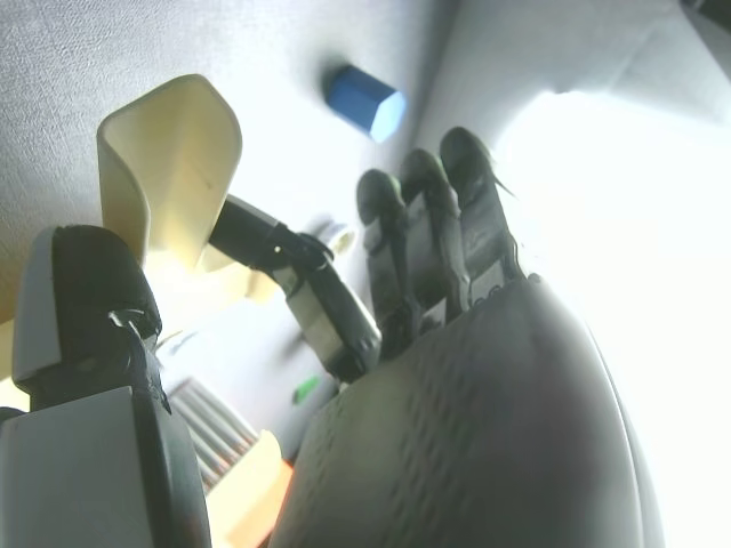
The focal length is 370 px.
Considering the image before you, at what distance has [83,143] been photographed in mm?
133

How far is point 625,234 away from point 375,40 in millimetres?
240

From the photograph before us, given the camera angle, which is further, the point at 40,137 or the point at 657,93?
the point at 657,93

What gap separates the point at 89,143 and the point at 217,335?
0.562ft

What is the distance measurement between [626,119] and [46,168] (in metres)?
0.30

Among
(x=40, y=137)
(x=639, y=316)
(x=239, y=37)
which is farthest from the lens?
(x=639, y=316)

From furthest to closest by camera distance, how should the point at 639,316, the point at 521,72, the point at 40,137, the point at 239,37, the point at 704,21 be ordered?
the point at 639,316 > the point at 521,72 > the point at 704,21 > the point at 239,37 > the point at 40,137

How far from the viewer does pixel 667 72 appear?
21.4 cm

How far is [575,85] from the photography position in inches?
9.81

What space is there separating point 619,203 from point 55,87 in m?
0.33

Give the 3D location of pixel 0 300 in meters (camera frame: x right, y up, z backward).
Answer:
(-0.151, -0.004, -0.141)

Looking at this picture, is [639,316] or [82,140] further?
[639,316]

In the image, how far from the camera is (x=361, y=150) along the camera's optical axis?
11.51 inches

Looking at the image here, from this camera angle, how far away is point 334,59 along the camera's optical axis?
0.21m

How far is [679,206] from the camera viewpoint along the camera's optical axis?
0.864 ft

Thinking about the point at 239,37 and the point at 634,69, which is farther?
the point at 634,69

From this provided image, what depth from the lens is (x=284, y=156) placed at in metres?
0.23

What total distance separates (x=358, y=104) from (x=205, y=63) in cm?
9.0

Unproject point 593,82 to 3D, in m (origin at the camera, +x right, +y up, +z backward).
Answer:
(0.131, 0.135, -0.241)

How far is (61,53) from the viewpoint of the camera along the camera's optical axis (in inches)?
4.37

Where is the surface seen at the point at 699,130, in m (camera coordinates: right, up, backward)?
(0.185, 0.097, -0.222)

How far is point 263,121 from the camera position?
7.74 inches

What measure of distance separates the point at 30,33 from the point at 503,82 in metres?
0.27
